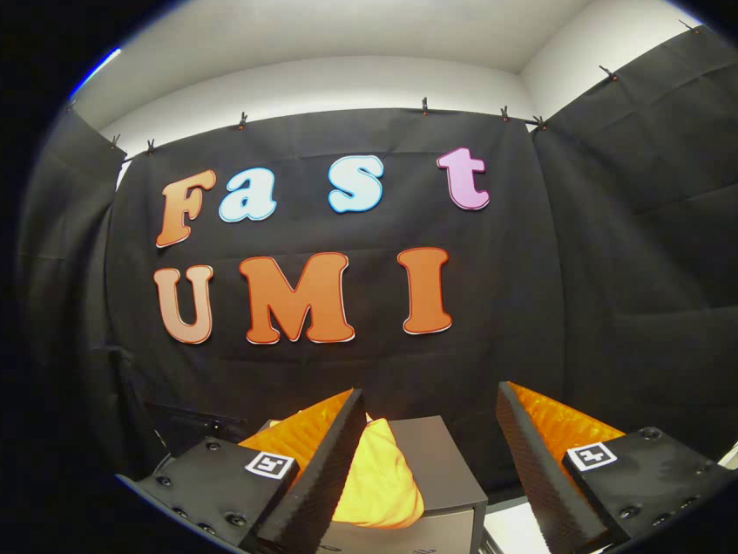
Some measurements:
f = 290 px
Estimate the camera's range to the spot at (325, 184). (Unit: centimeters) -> Approx. 112.4 cm
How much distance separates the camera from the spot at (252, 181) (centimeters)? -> Approx. 112.8 cm
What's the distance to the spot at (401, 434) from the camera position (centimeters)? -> Approx. 54.8 cm
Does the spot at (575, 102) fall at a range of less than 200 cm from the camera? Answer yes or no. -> Yes
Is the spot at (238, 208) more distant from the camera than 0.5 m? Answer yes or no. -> Yes
